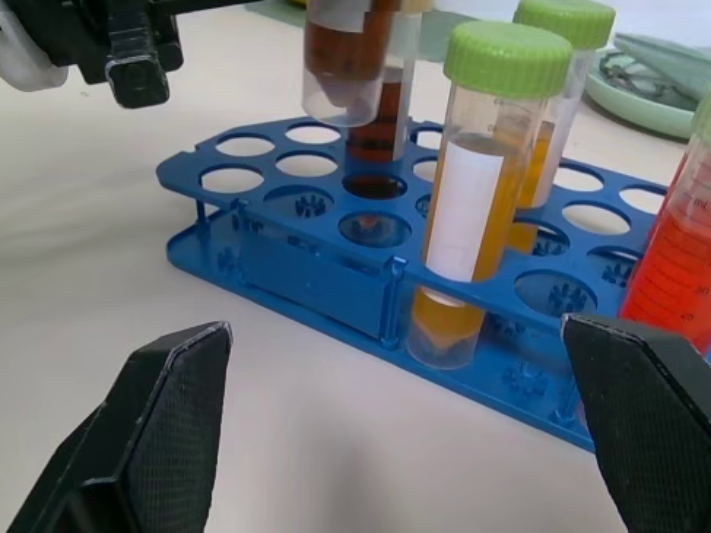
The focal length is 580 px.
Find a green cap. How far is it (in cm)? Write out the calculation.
Pixel: (513, 60)
Opposite edges: (448, 47), (565, 72)
Apparent size = sqrt((565 - 448)**2 + (72 - 47)**2) = 120 px
Physical size ~ 3.1 cm
Distance = focal length * physical size / apparent size = 580 * 3.1 / 120 = 15.0 cm
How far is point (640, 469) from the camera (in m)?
0.079
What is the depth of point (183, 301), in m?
0.239
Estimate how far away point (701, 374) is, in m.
0.072
